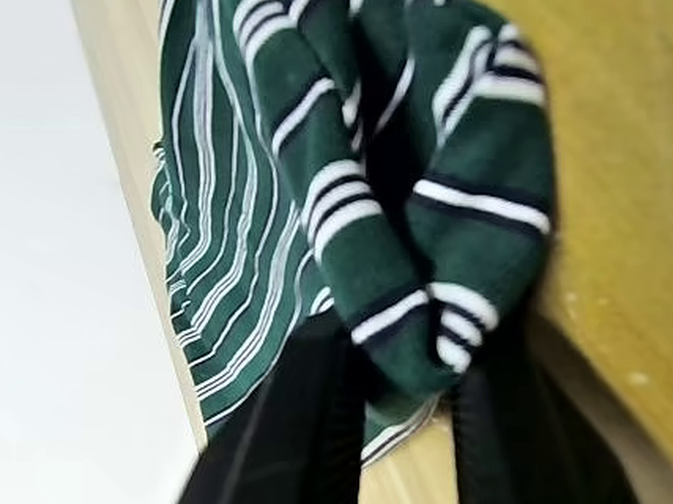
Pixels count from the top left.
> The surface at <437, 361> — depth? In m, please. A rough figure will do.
0.07 metres
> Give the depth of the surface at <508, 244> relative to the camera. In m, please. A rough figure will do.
0.07 metres
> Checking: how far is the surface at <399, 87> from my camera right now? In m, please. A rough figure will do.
0.08 metres
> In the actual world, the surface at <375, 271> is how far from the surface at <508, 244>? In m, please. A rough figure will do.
0.02 metres
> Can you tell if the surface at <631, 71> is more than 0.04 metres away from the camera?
yes
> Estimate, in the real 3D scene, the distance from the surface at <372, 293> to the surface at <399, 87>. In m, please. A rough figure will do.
0.04 metres
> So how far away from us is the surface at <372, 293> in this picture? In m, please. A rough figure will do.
0.07 metres
